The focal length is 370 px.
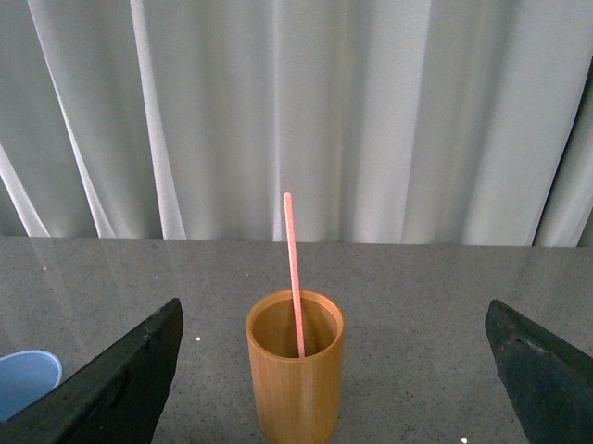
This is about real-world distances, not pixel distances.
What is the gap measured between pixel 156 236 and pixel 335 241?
338 millimetres

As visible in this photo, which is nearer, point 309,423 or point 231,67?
point 309,423

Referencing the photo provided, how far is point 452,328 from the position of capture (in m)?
0.472

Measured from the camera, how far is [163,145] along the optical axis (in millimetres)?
562

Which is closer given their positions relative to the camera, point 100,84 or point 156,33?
point 156,33

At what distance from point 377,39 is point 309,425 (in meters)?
0.468

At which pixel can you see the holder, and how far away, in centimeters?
(295, 379), 28.3 centimeters

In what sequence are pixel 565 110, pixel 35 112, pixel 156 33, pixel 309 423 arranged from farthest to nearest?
pixel 35 112
pixel 565 110
pixel 156 33
pixel 309 423

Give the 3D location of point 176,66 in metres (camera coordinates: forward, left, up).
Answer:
(0.507, 0.167, 0.223)

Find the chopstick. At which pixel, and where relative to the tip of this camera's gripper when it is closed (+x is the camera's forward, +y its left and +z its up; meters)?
(294, 268), offset (0.230, 0.010, -0.015)

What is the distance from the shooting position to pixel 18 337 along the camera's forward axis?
18.67 inches

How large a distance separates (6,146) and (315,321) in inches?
22.62

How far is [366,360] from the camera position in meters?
0.431

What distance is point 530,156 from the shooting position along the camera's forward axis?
0.561 meters

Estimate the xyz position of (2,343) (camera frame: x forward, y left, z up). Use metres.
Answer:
(0.465, 0.375, -0.149)

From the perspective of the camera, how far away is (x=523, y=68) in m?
0.501

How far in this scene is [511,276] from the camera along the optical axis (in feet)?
1.863

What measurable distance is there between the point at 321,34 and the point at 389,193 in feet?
0.852

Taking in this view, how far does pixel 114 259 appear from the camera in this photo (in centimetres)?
62.1
